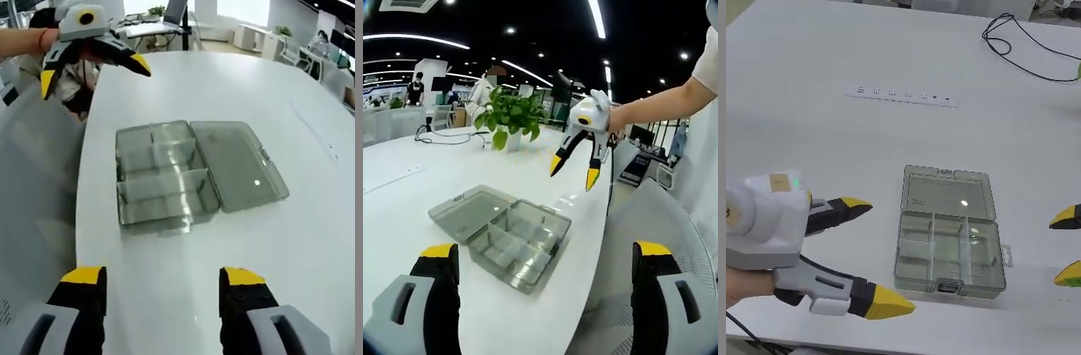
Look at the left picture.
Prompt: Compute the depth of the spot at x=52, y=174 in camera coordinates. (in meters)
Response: 0.242 m

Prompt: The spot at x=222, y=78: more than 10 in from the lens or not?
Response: Yes

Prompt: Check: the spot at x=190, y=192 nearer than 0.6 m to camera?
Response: Yes

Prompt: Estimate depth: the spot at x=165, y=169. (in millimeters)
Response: 272 mm

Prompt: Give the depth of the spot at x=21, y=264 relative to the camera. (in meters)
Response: 0.123 m

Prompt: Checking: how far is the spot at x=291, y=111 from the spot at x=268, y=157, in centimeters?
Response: 29.3 cm

